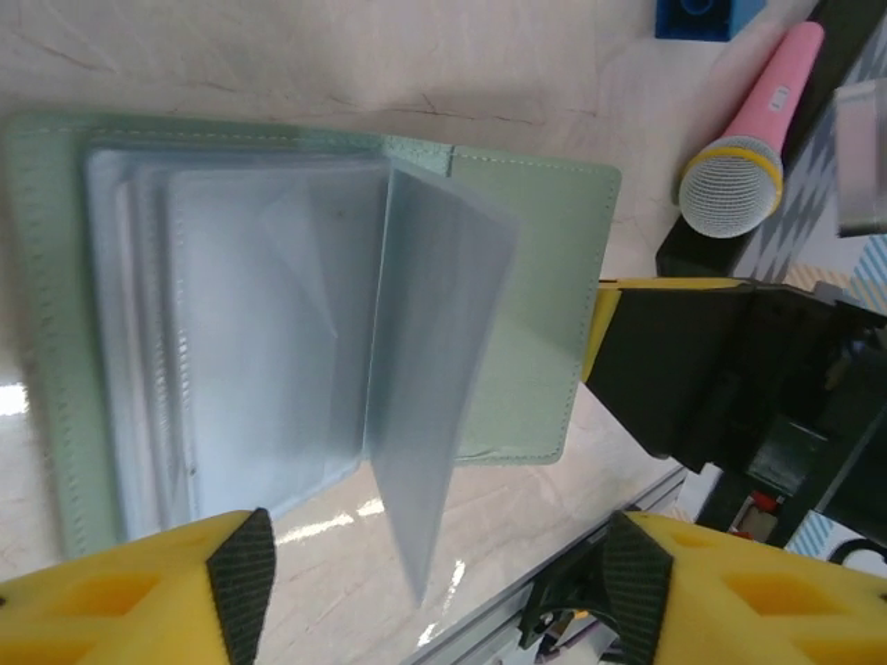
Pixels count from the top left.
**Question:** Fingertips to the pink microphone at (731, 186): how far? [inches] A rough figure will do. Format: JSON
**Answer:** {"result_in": 11}

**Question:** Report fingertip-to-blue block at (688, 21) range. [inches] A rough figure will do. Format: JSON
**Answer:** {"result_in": 9}

